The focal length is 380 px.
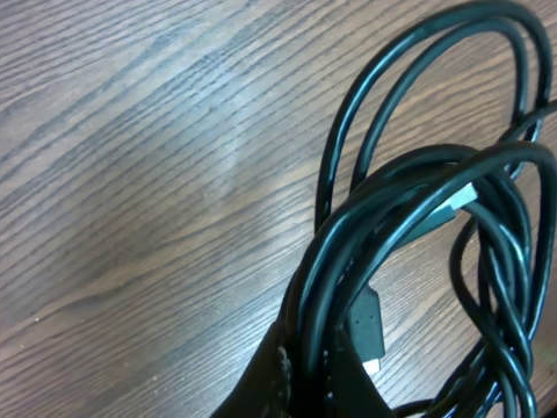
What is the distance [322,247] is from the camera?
93 mm

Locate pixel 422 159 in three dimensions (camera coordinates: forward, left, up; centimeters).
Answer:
(9.9, -3.9, 1.3)

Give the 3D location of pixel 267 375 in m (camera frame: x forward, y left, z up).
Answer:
(0.066, 0.002, -0.029)

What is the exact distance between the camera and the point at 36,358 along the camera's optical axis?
26.7 centimetres

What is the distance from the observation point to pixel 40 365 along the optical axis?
0.879 feet

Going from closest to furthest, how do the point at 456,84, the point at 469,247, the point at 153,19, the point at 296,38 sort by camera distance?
the point at 153,19 → the point at 296,38 → the point at 456,84 → the point at 469,247

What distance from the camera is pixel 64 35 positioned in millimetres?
248

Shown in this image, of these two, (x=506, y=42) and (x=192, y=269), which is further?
(x=506, y=42)

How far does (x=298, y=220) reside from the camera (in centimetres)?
29.4

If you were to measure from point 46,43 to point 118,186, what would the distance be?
9.6cm

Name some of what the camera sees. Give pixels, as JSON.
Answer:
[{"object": "cords", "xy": [441, 221]}]

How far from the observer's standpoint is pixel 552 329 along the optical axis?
365 millimetres

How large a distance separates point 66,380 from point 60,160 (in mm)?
150

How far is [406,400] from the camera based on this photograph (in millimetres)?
336

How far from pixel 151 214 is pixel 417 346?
253mm

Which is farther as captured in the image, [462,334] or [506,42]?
[462,334]

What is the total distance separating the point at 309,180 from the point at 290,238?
47 mm

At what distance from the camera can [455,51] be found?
305mm
